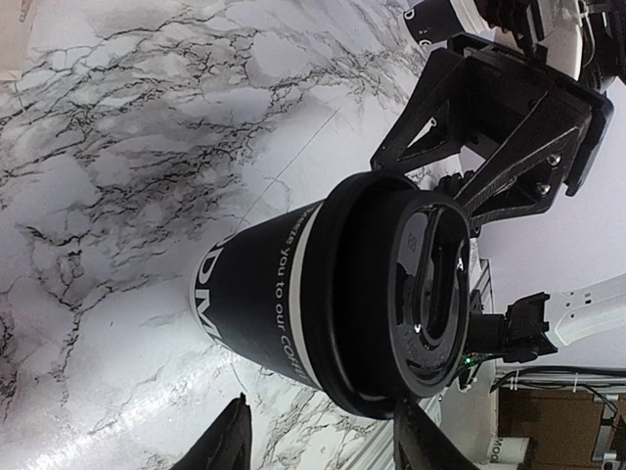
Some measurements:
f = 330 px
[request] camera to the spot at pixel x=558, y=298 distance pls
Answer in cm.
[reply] Around 35.4 cm.
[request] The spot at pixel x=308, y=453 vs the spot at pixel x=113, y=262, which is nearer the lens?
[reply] Going with the spot at pixel x=113, y=262.
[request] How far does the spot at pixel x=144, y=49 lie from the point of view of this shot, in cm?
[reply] The spot at pixel x=144, y=49 sits about 15.0 cm away.
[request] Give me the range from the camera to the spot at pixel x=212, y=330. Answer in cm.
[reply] Estimated at 15.1 cm.
